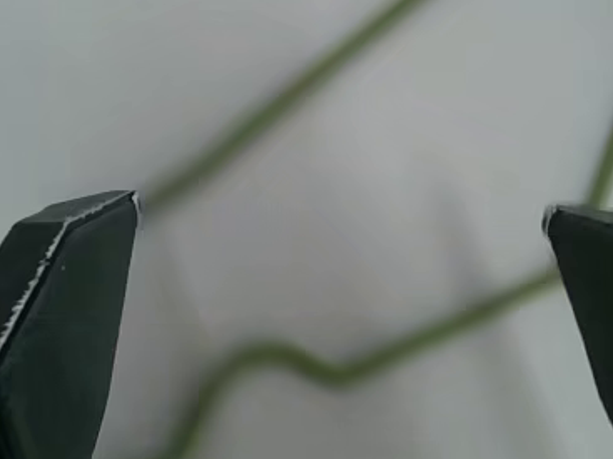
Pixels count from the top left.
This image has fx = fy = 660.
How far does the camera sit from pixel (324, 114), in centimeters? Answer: 15.3
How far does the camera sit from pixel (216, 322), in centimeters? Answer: 13.5
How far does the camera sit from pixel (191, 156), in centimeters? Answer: 14.0
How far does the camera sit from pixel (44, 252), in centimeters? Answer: 7.1
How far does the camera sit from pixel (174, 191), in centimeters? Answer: 13.7
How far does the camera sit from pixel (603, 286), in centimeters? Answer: 8.7
